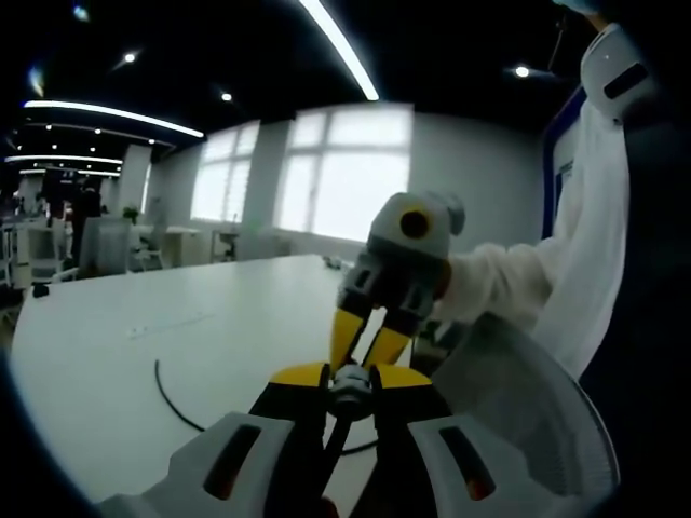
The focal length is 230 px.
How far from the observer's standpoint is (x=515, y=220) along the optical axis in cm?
190.5

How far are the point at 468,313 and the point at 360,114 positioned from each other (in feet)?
9.149

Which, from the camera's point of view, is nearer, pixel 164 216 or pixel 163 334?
pixel 163 334

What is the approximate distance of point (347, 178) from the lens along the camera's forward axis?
8.227 feet

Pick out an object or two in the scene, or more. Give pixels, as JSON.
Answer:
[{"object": "cable gland", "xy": [350, 381]}]

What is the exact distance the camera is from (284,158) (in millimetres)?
2709

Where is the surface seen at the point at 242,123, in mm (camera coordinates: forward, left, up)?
(2867, 1690, 2194)

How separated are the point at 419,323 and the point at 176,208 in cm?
484.5

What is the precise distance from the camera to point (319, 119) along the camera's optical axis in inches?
99.52

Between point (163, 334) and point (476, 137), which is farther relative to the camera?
point (476, 137)

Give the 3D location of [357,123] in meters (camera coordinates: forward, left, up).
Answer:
(2.386, -0.111, 1.655)

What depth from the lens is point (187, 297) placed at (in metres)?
0.661

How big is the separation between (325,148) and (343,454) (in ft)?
9.361

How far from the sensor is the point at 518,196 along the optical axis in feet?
6.103

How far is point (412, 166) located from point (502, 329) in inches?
91.27

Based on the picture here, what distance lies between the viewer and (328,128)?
250.4 cm

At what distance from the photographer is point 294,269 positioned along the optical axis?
145.1cm
